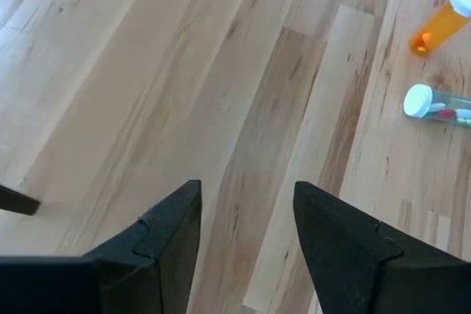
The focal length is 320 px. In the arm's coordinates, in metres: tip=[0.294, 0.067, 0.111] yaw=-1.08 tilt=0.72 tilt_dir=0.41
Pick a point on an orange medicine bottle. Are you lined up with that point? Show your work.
Orange medicine bottle: at (468, 4)
Going straight down, the gripper lands at: (228, 230)
Error right in the image ≈ 0.176 m
Error up in the image ≈ 0.156 m
Image right, in the arm's axes = (cos(yaw), sin(yaw)) = (cos(-1.08), sin(-1.08)) = (0.471, -0.882)
Image up, in the arm's axes = (-sin(yaw), cos(yaw)) = (0.882, 0.471)
Move = error right × image right + error up × image up = 0.176 × (0.471, -0.882) + 0.156 × (0.882, 0.471) = (0.220, -0.082) m
New position = tip + move = (0.294, 0.067) + (0.220, -0.082) = (0.514, -0.015) m
Length of the move = √(0.220² + (-0.082)²) = 0.235 m
Lined up (within 0.02 m)? 0.235 ≥ 0.02, so no
